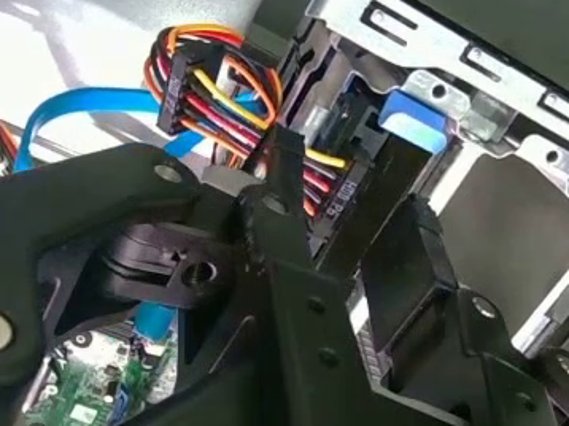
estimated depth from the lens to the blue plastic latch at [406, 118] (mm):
150
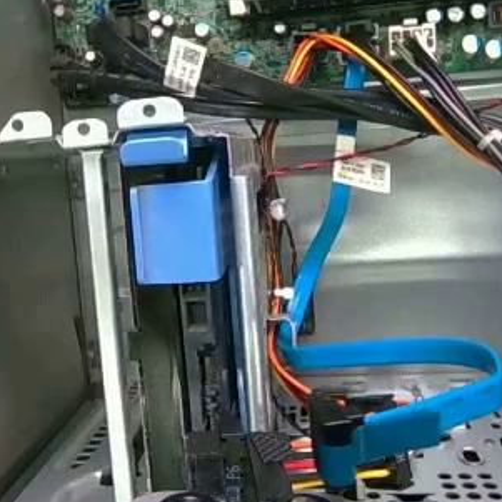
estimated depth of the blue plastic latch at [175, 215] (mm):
171
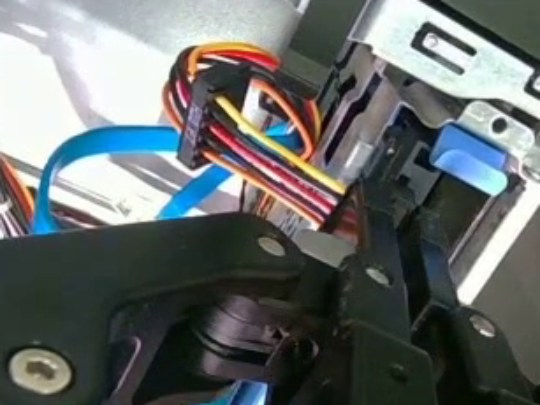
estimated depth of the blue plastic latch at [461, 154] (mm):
147
